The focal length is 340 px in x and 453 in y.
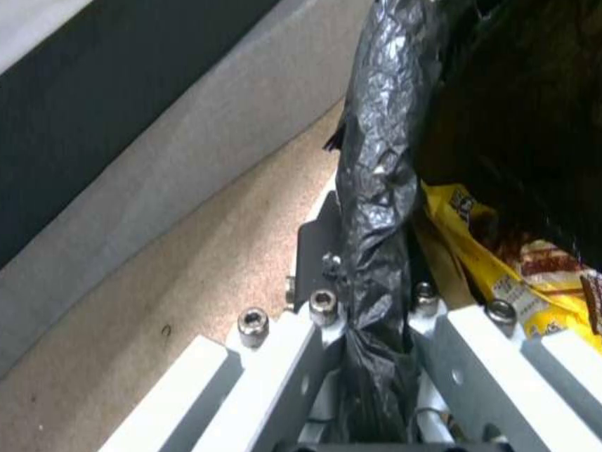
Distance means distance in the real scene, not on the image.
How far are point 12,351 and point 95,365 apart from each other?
122 mm

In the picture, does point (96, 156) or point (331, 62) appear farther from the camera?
point (331, 62)

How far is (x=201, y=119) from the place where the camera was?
48.8 centimetres

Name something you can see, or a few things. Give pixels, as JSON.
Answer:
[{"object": "black bag", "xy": [379, 196]}]

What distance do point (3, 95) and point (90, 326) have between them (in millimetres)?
308

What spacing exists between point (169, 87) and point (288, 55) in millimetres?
182

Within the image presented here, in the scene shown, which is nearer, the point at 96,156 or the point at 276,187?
the point at 96,156

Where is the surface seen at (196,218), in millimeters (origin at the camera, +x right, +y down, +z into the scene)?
(-176, -9, 574)

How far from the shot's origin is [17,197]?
1.150 ft

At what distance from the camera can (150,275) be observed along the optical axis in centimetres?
54.7

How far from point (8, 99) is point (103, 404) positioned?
0.322 metres

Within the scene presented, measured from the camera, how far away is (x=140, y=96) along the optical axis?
1.302ft

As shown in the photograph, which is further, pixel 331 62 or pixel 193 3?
pixel 331 62

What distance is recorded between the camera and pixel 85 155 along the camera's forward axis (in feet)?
1.254

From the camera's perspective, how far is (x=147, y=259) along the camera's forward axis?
0.558 m

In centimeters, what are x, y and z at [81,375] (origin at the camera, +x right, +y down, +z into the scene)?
(-32.3, 16.5, 49.9)

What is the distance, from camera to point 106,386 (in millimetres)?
487

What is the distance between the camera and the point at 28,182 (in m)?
0.352
